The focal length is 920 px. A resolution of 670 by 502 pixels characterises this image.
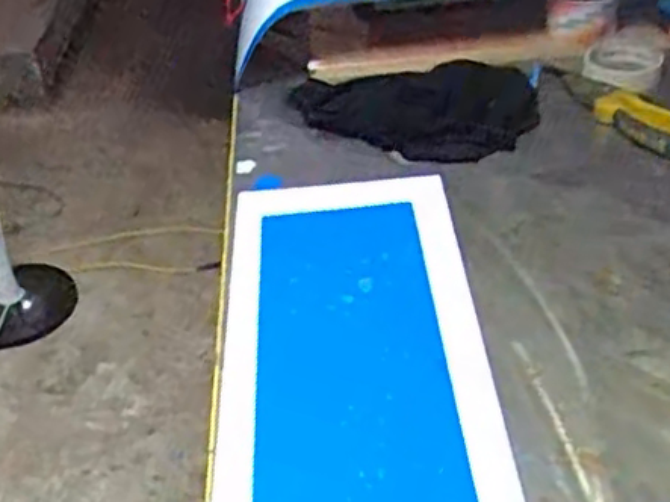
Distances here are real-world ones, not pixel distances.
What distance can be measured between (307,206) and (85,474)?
3.033ft

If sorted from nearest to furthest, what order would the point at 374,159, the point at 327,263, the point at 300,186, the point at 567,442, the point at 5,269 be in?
the point at 567,442 < the point at 327,263 < the point at 300,186 < the point at 374,159 < the point at 5,269

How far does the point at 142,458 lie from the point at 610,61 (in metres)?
1.039

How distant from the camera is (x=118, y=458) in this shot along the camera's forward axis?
1632mm

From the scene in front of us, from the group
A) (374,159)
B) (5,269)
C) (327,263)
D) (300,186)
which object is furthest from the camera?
(5,269)

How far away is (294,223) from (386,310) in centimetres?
16.2

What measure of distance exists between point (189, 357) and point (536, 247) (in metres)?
1.167

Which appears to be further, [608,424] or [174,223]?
[174,223]

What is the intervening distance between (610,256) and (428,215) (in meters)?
0.163

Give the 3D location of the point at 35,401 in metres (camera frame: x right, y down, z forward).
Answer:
(-0.573, 0.288, 1.767)

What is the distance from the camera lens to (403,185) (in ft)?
2.917

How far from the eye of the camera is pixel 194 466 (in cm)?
160.8

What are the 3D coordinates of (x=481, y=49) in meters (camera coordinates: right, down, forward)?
(0.186, -0.255, 1.162)

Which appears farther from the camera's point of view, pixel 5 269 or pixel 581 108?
pixel 5 269

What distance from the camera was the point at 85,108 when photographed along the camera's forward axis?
2.691 meters

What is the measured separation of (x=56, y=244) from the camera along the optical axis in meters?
2.162

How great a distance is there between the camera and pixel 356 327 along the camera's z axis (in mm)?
748

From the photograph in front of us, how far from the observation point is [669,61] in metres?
1.061

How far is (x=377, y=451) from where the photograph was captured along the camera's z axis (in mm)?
628

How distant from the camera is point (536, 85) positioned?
106.7 cm

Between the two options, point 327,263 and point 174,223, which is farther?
point 174,223

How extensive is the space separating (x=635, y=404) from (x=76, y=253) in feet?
5.505

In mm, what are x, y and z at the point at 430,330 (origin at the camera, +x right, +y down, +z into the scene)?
(75, 63, 724)
